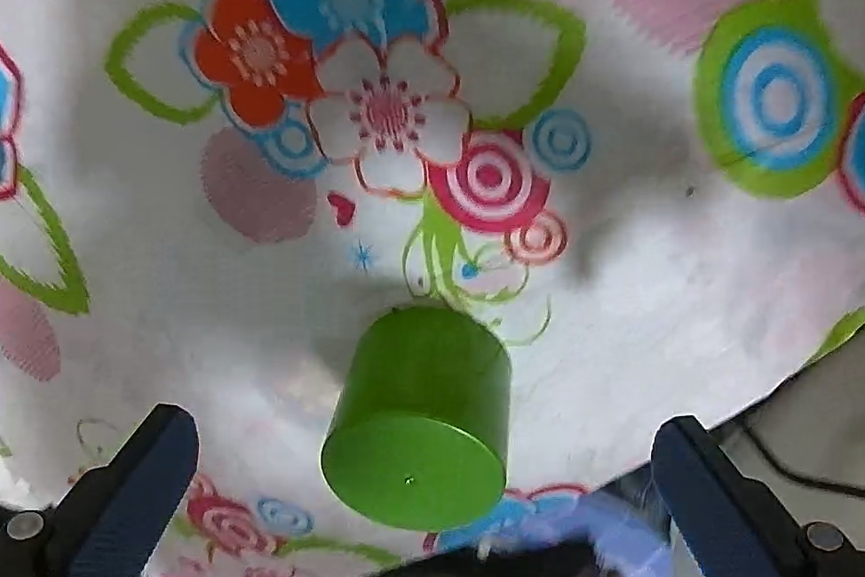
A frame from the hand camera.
Looking at the picture, what's the actual width of the green cup?
Answer:
About 46 mm
What's the z-distance of the green cup from the camera?
Answer:
About 127 mm
